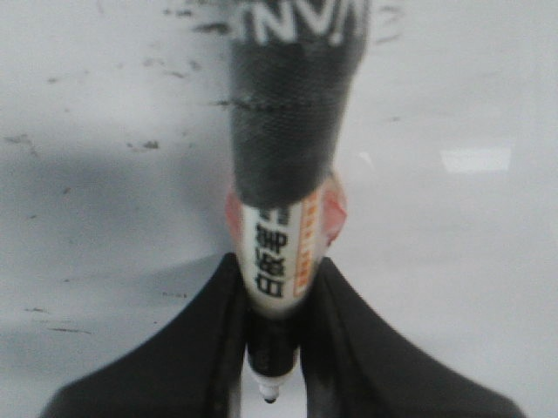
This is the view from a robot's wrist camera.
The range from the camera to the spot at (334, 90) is 0.065 metres.
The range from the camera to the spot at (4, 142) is 0.100 metres.
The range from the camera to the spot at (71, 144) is 0.100 metres.
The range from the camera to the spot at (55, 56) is 0.086 metres.
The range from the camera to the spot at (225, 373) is 0.073 metres.
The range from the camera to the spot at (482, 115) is 0.098 metres.
